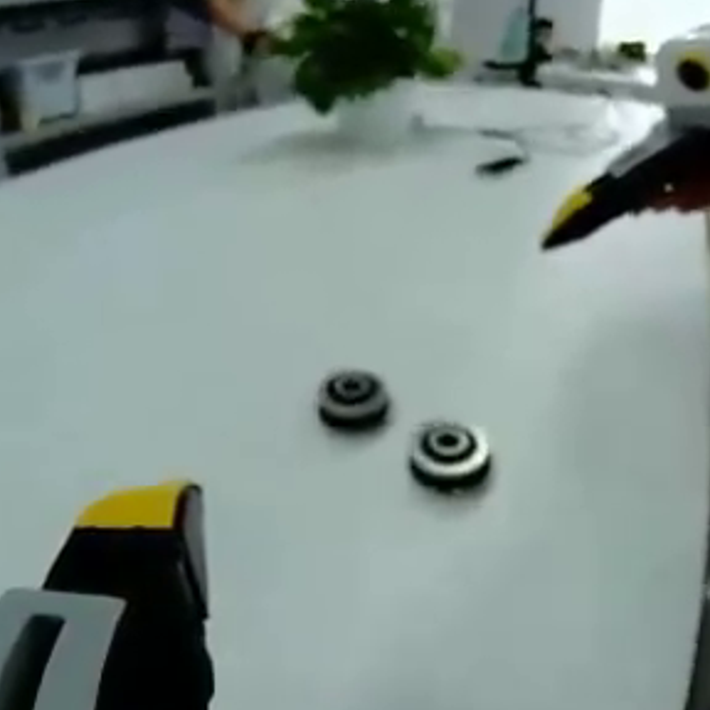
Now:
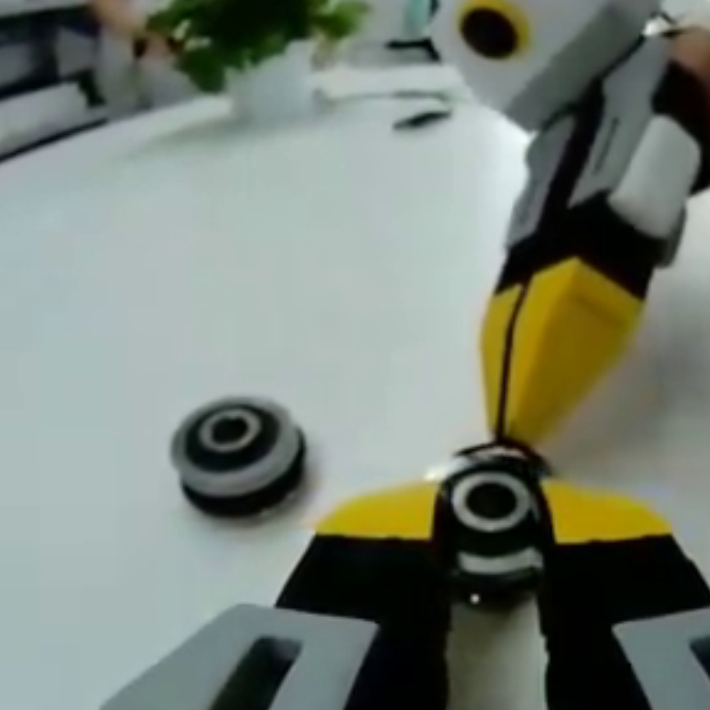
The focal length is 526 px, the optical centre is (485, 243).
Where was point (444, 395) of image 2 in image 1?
[471, 386]
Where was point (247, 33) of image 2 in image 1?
[358, 70]
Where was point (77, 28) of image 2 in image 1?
[188, 10]
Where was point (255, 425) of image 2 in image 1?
[365, 386]
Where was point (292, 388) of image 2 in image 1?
[383, 369]
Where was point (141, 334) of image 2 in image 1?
[284, 323]
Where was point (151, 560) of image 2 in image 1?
[296, 450]
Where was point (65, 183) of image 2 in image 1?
[194, 181]
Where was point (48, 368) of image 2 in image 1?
[216, 338]
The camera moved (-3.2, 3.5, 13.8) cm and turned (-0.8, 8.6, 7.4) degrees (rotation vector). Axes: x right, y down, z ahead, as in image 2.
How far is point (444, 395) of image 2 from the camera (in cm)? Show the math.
Match in image 1: (471, 386)
Lens distortion: small
Without the rotation = (471, 386) rotated by (0.8, -8.6, -7.4) degrees = (410, 386)
Parallax in x = 410 - 444 = -34 px
Pixels from centre = 410 - 485 = -75 px
Depth = (focal length × move right - pixels from centre × move ahead) / parallax = (526 × (-3.2) - (-75) × 13.8) / (-34) = (-1683.2 - (-1035)) / (-34) = -648.2 / (-34) = 19.1 cm
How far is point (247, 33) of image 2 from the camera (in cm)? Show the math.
Match in image 1: (358, 70)
Lens distortion: too large to triangulate
Depth by eye ≈ 67.7 cm
